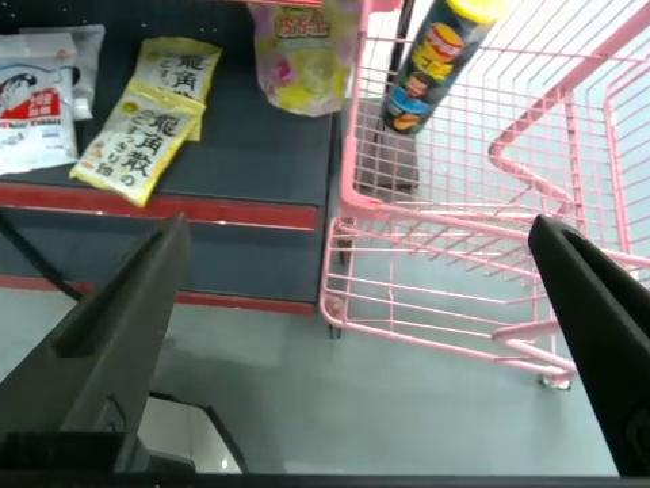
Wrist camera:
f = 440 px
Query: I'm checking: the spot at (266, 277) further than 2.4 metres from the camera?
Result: no
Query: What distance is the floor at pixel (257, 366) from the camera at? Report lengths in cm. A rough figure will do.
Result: About 107 centimetres from the camera.
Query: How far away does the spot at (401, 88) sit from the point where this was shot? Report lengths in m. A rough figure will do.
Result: Estimated at 0.54 metres.
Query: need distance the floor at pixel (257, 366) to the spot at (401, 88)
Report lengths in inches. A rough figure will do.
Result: Somewhere around 30 inches.
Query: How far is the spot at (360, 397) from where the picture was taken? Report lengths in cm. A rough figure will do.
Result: Maybe 106 centimetres.
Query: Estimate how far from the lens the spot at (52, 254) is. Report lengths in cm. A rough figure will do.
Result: Estimated at 104 centimetres.
